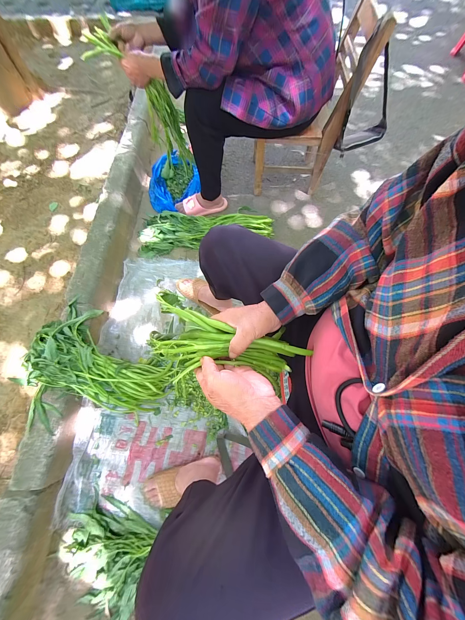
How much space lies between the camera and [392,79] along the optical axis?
1526mm

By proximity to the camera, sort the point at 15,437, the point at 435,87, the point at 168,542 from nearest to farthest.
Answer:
the point at 168,542
the point at 15,437
the point at 435,87

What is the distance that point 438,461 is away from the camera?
0.16 m

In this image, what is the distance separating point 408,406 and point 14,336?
113.1 centimetres

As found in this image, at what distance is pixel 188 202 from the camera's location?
1037 millimetres

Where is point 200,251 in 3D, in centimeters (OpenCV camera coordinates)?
(-6.5, -12.1, 47.3)

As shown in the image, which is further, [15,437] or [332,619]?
[15,437]

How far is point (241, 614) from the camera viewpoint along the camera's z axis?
25.5 centimetres

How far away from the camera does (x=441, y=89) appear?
1.46m

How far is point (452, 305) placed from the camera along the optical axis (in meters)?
0.18

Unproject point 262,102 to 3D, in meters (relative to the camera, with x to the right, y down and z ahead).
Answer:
(0.091, -0.629, 0.697)

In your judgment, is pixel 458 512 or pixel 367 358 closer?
pixel 458 512

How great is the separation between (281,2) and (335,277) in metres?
0.74

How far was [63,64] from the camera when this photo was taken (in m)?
1.50

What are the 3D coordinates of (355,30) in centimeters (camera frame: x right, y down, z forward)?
(41.9, -95.0, 77.9)

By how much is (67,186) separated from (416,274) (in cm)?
145.6

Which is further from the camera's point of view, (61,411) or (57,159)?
(57,159)

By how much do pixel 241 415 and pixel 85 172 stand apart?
1.44 m

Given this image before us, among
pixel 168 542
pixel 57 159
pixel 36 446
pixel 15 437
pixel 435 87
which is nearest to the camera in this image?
pixel 168 542

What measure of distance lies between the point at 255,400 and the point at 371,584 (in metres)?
0.16

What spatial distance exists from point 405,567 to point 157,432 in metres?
0.70

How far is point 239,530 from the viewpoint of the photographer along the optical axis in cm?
28.1

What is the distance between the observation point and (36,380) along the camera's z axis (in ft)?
2.16
